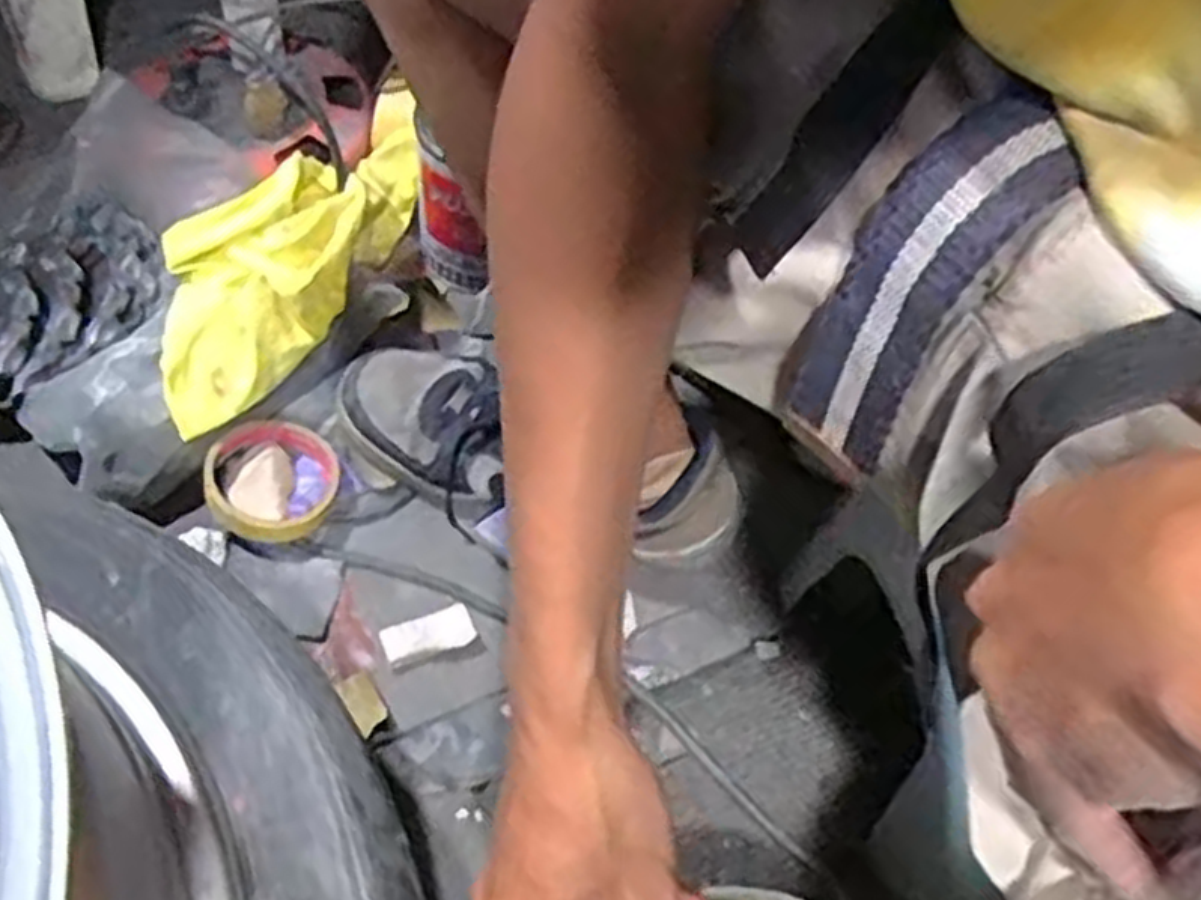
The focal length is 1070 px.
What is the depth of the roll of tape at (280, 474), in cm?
70.9
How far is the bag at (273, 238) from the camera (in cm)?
75.8
